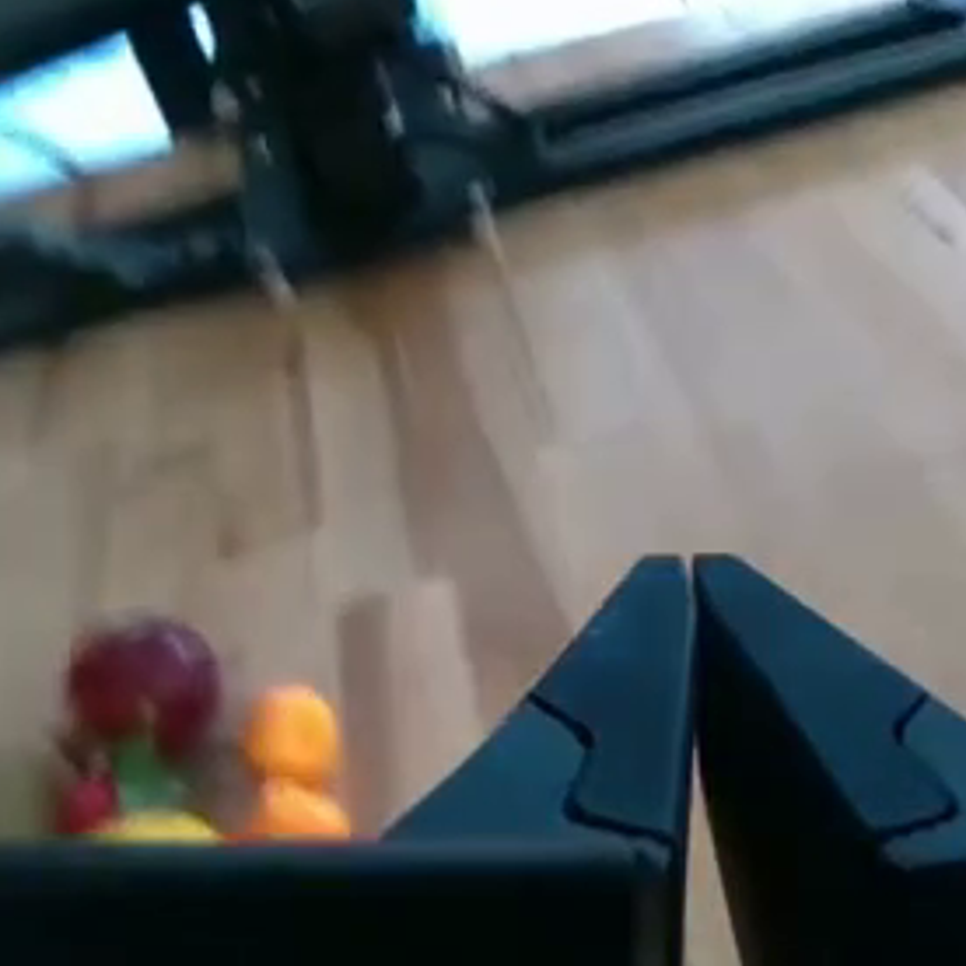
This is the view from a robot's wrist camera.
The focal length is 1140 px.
I'd like to know the width of the dark red round fruit at (141,666). Tell me briefly.

Probably around 1.8 in.

How far from the camera would you say the dark red round fruit at (141,666) is? Answer in a sentence.

That's 14.1 in.

